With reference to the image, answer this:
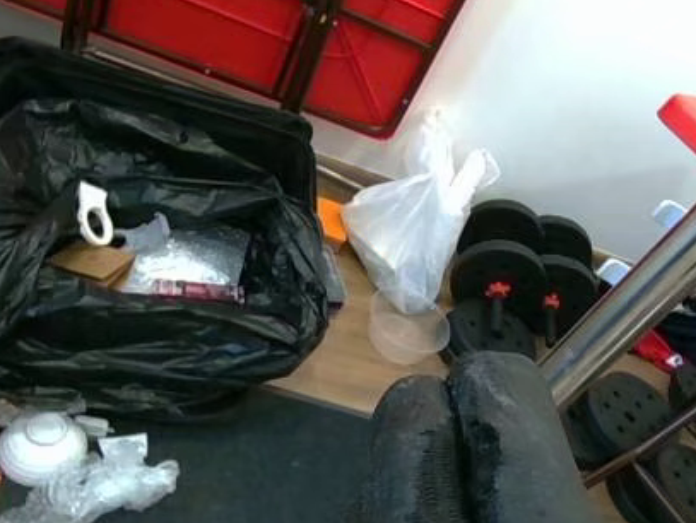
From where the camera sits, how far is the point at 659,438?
1091 mm

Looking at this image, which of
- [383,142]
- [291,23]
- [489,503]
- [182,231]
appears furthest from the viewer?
[383,142]

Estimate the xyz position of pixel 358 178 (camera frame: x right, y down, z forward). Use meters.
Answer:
(0.026, -0.175, 1.462)

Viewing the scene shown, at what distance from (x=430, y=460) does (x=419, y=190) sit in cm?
123.9

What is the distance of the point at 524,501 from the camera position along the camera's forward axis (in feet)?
0.215

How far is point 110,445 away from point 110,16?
0.719 m

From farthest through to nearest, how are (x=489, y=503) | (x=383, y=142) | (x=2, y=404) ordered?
(x=383, y=142) > (x=2, y=404) > (x=489, y=503)

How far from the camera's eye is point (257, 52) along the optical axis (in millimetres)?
1242

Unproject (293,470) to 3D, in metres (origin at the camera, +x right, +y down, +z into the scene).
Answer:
(-0.075, 0.297, 0.982)

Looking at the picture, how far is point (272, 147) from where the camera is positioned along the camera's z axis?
42.74 inches

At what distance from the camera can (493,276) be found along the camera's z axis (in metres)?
1.310

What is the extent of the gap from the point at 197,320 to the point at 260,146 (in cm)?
31.7

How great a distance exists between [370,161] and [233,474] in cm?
73.9

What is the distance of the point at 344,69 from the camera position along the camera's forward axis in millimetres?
1267

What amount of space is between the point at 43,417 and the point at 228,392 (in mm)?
222

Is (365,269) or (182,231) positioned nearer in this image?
(182,231)

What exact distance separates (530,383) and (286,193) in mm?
1013

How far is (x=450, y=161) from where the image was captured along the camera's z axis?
4.302 ft

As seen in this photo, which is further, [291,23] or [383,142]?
[383,142]

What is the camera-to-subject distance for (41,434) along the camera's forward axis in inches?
33.28

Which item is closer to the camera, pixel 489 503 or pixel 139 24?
pixel 489 503

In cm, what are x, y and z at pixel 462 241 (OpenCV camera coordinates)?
(23.9, -4.1, 140.7)

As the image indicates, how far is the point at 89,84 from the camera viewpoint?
993 millimetres
